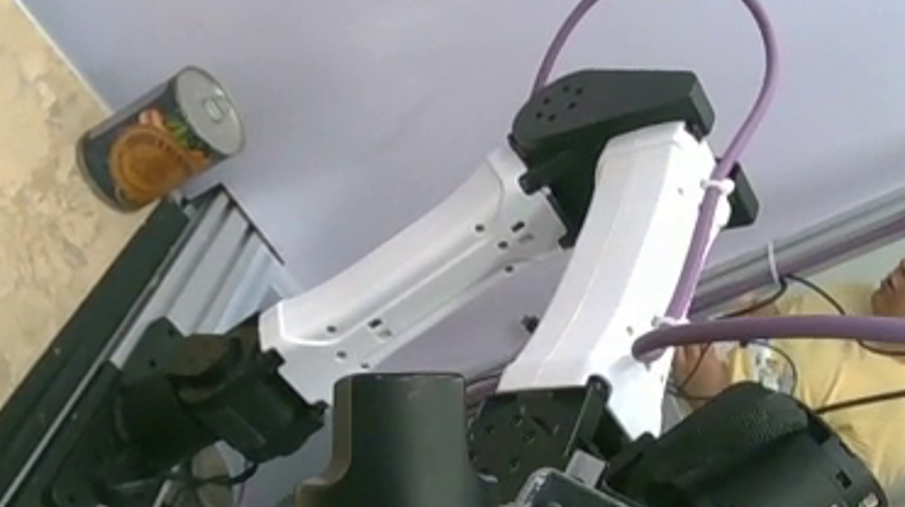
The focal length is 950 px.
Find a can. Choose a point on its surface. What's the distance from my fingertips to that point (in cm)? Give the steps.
Where the fingertips would meet: pixel (401, 501), depth ≈ 14.8 cm
Can: pixel (176, 130), depth ≈ 70.2 cm
Forward = object depth - fingertip depth = 70.2 - 14.8 = 55.4 cm
Right of the fingertips ≈ -19.7 cm
Down from the fingertips ≈ -18.3 cm
Straight-line distance = sqrt(forward^2 + right^2 + down^2) = sqrt(55.4^2 + (-19.7)^2 + (-18.3)^2) = 61.6 cm
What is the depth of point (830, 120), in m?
0.776
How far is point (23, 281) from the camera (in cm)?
64.5
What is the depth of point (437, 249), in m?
0.574
